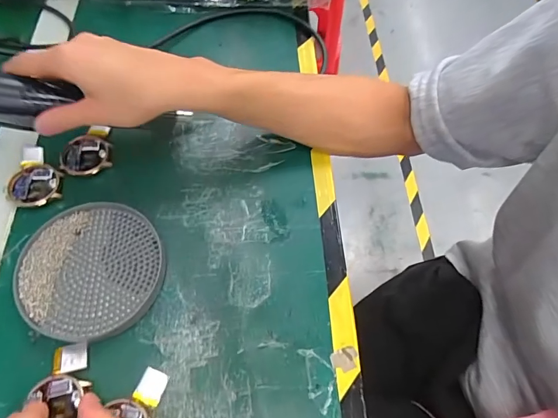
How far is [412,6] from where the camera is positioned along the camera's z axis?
173.3cm

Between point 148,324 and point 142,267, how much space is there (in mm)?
47

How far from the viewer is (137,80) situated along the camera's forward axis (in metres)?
0.28

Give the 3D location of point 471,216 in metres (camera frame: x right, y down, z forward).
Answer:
(0.602, 0.024, 1.173)

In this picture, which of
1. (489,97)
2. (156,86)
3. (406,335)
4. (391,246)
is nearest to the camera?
(156,86)

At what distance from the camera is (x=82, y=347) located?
287 mm

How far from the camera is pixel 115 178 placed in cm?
36.0

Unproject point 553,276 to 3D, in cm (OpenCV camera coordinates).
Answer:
(20.9, 5.1, 28.9)

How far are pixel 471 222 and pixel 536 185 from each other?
941 mm

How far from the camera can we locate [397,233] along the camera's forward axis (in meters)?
1.17

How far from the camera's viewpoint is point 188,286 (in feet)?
1.04

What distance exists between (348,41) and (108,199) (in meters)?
1.79

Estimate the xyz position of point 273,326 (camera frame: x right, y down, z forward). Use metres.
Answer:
(-0.005, 0.096, 0.307)

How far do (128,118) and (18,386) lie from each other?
0.722 ft

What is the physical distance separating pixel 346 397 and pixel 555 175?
0.24m

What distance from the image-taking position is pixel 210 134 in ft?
1.28

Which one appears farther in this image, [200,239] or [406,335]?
[406,335]

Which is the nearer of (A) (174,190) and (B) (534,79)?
(B) (534,79)

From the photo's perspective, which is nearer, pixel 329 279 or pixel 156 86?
pixel 156 86

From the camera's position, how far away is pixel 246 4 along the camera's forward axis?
469 millimetres

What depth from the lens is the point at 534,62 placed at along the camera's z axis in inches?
10.93

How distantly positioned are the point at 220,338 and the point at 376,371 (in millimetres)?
225

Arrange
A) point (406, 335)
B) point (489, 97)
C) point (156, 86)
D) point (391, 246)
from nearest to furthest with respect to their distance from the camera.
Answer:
point (156, 86) → point (489, 97) → point (406, 335) → point (391, 246)
